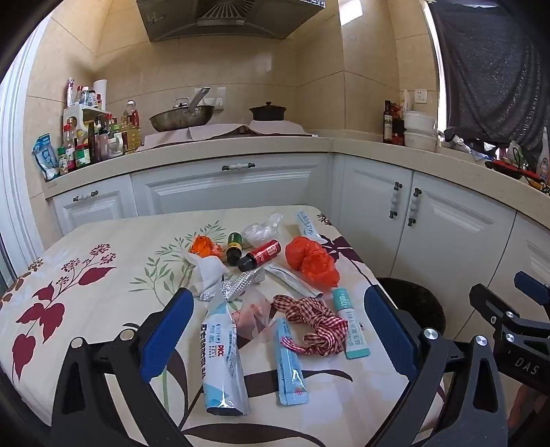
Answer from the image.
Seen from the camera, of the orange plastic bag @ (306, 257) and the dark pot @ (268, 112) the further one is the dark pot.
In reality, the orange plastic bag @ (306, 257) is 0.041m wide.
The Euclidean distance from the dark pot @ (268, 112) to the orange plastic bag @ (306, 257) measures 0.889m.
